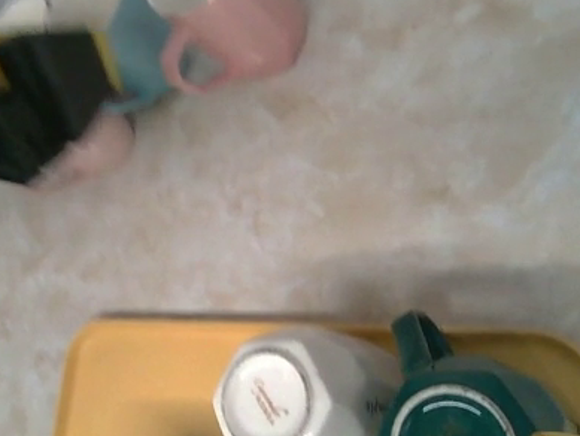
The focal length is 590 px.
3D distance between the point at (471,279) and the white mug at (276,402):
15 cm.
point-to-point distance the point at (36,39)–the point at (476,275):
27 cm.
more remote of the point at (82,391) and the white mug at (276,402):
The point at (82,391).
